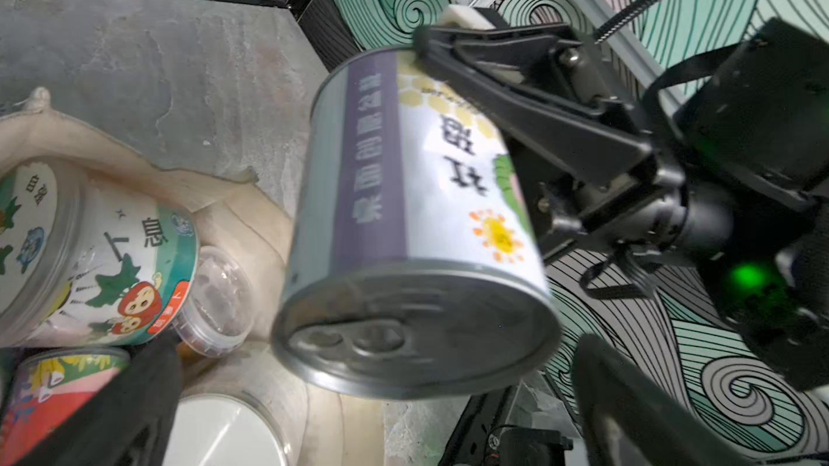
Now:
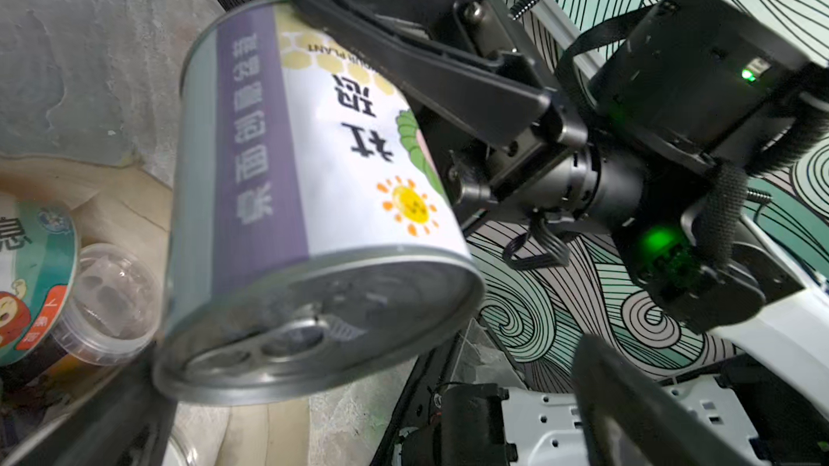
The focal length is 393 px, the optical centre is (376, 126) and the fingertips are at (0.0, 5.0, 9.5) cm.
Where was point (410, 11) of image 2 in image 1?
[510, 57]
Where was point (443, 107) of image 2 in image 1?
[545, 149]
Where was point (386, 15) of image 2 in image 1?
[489, 61]
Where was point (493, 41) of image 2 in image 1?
[588, 85]
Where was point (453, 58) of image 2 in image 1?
[558, 107]
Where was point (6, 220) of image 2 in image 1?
[151, 220]
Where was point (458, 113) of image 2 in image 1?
[559, 155]
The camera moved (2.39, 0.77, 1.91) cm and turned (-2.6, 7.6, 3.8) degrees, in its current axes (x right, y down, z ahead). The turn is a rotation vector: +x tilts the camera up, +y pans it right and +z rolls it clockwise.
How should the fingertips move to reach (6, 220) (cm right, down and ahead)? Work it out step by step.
Match in image 1: (151, 220)
Lens distortion: small
Without the rotation = (151, 220) rotated by (2.6, -7.6, -3.8) degrees = (86, 227)
Shift in x = 86 - 6 = 80 px
Pixels from centre = 86 - 376 = -290 px
Depth = (focal length * move right - pixels from centre * move ahead) / shift = (393 * 2.39 - (-290) * 1.91) / 80 = (939.27 - (-553.9)) / 80 = 1493.17 / 80 = 18.7 cm
Right of the camera: about -17.7 cm
Down from the camera: about 4.2 cm
From the fingertips = (right, down, depth) - fingertips = (-17.7, 4.2, 18.7) - (0.0, 5.0, 9.5) = (-17.7, -0.8, 9.2) cm
Between the fingers? no
